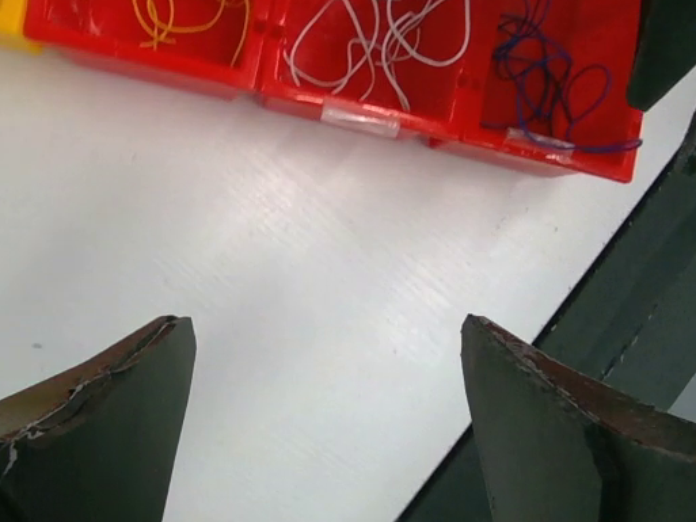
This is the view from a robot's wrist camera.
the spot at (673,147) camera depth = 18.7 inches
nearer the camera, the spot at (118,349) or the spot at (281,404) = The spot at (118,349)
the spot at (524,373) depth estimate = 4.0 inches
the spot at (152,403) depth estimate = 4.6 inches
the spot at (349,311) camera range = 16.4 inches
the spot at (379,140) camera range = 16.4 inches
